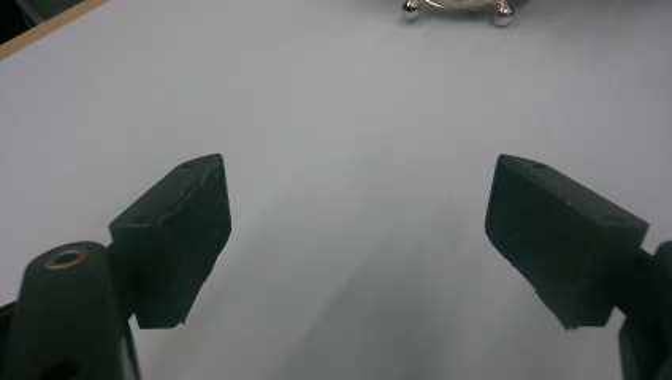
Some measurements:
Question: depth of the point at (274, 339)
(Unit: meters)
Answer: 0.129

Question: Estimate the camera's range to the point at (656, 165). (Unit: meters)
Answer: 0.146

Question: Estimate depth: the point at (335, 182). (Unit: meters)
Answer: 0.168

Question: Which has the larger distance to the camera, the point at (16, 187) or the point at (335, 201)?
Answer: point at (16, 187)

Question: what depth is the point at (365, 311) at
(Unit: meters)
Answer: 0.130

